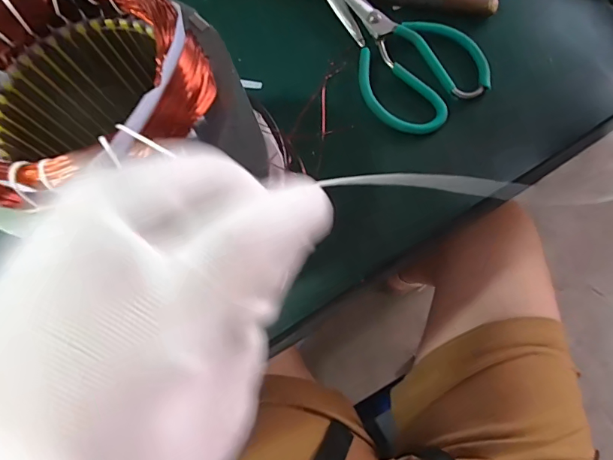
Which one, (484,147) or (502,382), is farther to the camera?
(502,382)

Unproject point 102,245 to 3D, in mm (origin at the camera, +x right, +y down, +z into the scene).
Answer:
(-45, 3, 98)

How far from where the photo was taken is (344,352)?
1.090 metres

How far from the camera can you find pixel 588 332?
44.87 inches

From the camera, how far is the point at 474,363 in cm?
50.6

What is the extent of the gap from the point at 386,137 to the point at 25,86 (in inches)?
10.35

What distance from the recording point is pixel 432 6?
387 mm

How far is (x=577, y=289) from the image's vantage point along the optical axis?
1136 millimetres

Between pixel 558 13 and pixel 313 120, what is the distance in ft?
0.872

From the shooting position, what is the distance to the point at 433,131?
36.7 centimetres

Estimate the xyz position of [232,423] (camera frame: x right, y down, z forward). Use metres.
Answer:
(-0.021, 0.056, 0.132)

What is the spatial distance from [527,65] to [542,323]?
11.94 inches

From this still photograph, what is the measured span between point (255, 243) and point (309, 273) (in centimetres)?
23.4

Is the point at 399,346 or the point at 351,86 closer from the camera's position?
the point at 351,86

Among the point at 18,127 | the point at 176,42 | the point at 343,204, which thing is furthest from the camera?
the point at 343,204

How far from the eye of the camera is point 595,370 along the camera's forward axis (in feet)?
3.322

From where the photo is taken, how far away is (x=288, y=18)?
0.412 m

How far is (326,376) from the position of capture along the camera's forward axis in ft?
3.622

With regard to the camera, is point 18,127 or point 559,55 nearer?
point 18,127

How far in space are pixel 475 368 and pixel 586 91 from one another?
321 millimetres

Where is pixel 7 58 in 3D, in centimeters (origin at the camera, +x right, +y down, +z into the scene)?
(-16.9, -9.9, 24.3)

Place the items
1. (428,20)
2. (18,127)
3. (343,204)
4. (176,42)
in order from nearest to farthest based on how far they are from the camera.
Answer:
(176,42)
(18,127)
(343,204)
(428,20)

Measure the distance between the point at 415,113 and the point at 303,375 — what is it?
0.373 metres
